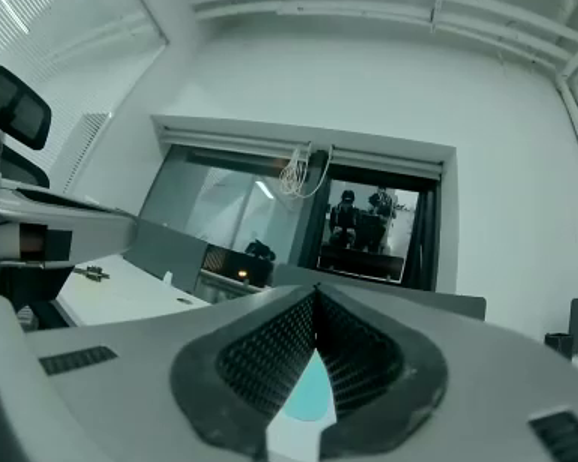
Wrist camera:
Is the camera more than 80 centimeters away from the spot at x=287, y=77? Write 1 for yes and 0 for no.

1

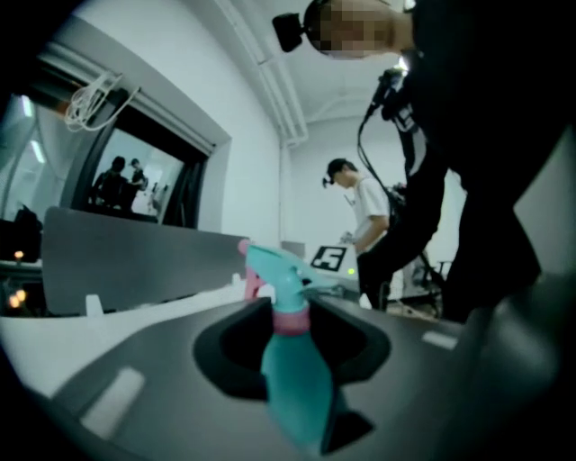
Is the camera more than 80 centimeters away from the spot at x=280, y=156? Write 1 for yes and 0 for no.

1

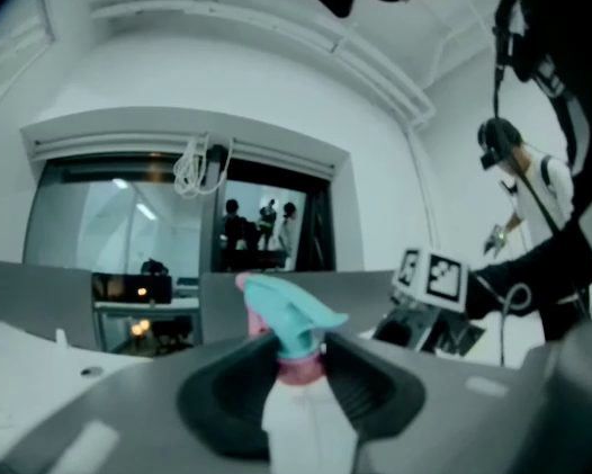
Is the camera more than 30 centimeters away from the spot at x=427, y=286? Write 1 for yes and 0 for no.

0

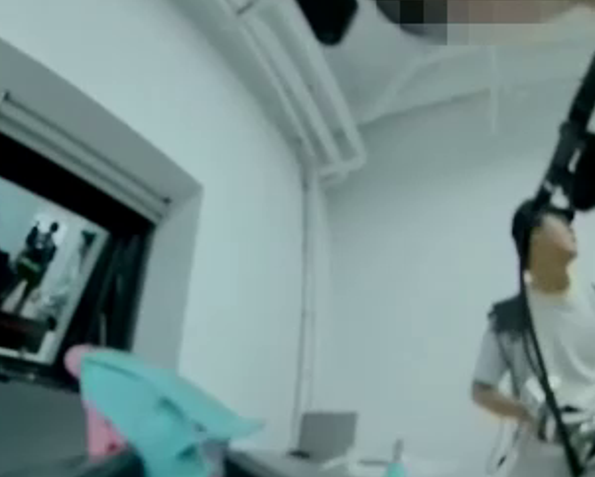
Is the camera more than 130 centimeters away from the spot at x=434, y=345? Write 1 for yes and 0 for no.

1

